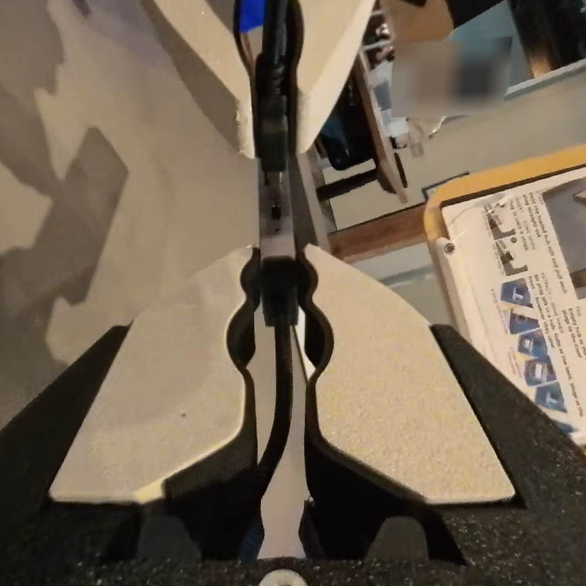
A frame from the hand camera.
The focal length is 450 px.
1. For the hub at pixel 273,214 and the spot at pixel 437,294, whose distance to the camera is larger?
The spot at pixel 437,294.
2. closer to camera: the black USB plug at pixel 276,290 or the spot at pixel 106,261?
The black USB plug at pixel 276,290.
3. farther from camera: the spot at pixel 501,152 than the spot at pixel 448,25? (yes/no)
Yes.
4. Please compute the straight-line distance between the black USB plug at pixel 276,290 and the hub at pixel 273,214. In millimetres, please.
23 millimeters.
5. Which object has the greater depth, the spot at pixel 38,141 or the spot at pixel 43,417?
The spot at pixel 38,141.
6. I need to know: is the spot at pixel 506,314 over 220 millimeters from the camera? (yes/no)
Yes.
